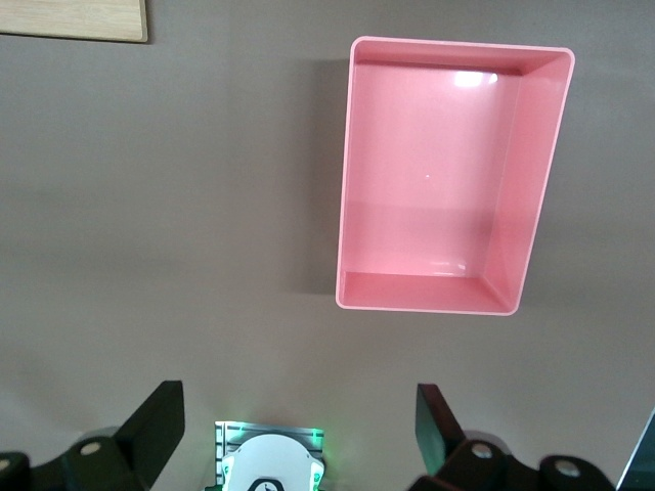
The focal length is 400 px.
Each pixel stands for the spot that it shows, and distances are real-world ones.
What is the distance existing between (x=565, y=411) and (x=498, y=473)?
73.5 cm

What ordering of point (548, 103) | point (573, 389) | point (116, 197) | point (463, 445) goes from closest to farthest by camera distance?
point (463, 445) < point (548, 103) < point (116, 197) < point (573, 389)

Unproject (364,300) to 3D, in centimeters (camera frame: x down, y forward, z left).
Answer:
(7.0, 52.7, -4.6)

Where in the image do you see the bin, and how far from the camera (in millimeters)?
(451, 174), 554 millimeters

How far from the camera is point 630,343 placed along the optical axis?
63.9 centimetres

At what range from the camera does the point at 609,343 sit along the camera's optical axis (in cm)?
63.9

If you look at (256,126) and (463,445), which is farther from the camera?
(256,126)

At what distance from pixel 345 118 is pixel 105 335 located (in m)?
0.517

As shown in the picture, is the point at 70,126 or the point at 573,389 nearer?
the point at 70,126

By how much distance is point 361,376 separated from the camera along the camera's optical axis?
66.9 centimetres

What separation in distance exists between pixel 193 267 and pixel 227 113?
23.6 cm

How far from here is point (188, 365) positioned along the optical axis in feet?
2.186

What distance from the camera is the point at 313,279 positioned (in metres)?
0.611

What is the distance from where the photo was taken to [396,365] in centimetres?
66.0

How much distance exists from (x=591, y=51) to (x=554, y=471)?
58.1cm

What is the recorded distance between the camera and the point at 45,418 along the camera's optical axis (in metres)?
0.707

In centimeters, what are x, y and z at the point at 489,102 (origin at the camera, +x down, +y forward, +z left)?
(-19.2, 52.2, -21.2)

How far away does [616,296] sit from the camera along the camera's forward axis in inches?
24.09
